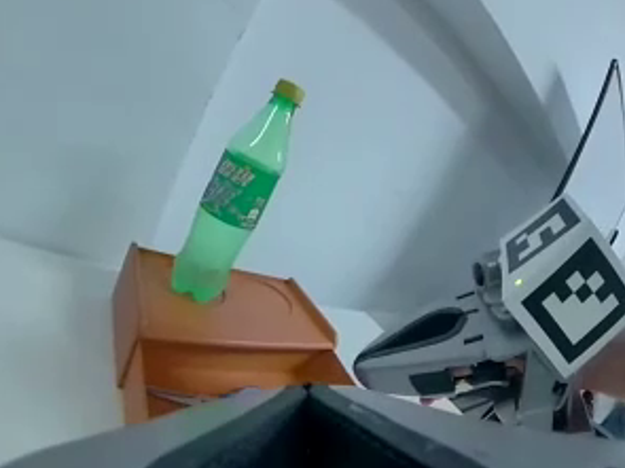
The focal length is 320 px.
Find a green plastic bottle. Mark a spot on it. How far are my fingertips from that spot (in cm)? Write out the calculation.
Where the fingertips would meet: pixel (318, 380), depth ~ 11.0 cm
Green plastic bottle: pixel (244, 178), depth ~ 28.5 cm
Forward = object depth - fingertip depth = 28.5 - 11.0 = 17.5 cm
Right of the fingertips ~ -5.5 cm
Down from the fingertips ~ -10.4 cm
Straight-line distance = sqrt(forward**2 + right**2 + down**2) = sqrt(17.5**2 + (-5.5)**2 + (-10.4)**2) = 21.1 cm
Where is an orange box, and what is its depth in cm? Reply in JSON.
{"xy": [259, 337], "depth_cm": 32.8}
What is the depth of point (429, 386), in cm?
19.6
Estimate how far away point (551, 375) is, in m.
0.147
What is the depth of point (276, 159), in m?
0.295
